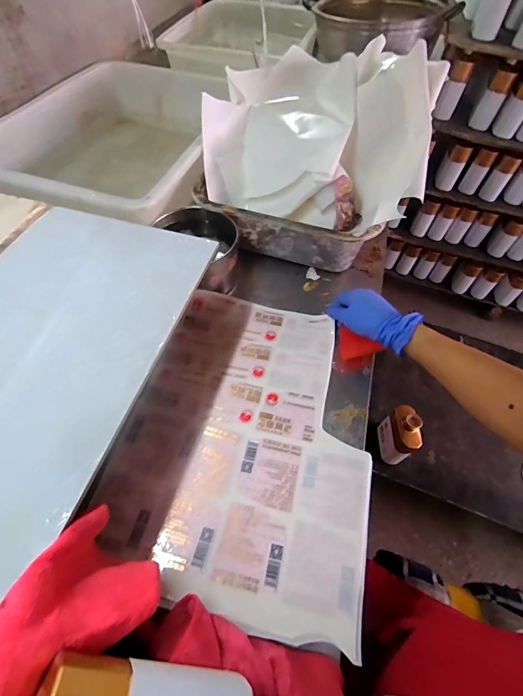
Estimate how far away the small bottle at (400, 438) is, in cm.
89.0
